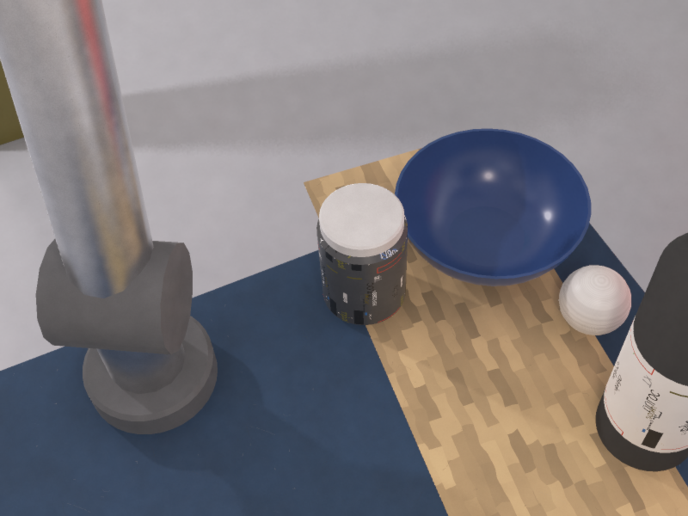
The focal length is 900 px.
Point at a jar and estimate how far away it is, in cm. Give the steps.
Location: (363, 253)
Edges: (319, 254), (406, 254)
Size in pixels = 406 - 319 = 87 px
Actual size: about 7.9 cm
Distance from the camera = focal length * actual size / size in pixels = 900 * 7.9 / 87 = 81.7 cm
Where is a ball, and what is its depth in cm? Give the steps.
Location: (595, 300)
Edges: (559, 300), (630, 300)
Size in pixels = 630 - 559 = 71 px
Actual size: about 6.4 cm
Distance from the camera = focal length * actual size / size in pixels = 900 * 6.4 / 71 = 81.1 cm
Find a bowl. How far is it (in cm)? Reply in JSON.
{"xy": [493, 205], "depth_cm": 96.4}
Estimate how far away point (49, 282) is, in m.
0.704
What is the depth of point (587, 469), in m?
0.789
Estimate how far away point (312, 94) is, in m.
2.045
